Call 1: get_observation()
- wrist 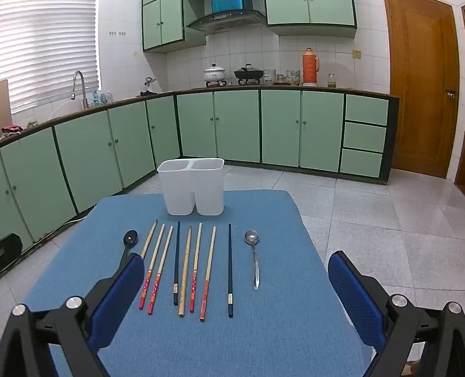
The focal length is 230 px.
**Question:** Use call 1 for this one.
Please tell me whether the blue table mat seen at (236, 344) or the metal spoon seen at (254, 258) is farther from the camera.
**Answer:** the metal spoon

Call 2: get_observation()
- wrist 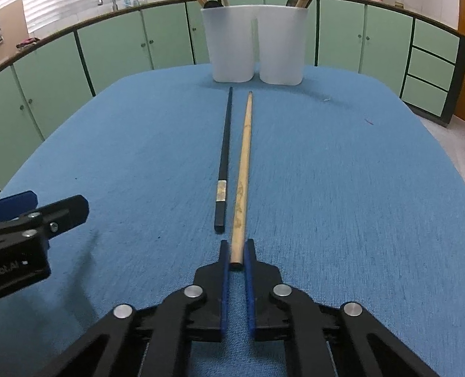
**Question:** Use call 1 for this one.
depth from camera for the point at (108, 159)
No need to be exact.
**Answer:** 162 centimeters

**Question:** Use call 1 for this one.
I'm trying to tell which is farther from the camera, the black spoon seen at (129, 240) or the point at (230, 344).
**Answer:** the black spoon seen at (129, 240)

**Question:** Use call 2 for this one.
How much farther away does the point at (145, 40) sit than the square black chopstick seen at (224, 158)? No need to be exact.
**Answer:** 109 centimeters

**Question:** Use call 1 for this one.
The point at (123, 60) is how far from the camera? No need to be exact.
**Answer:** 206 centimeters

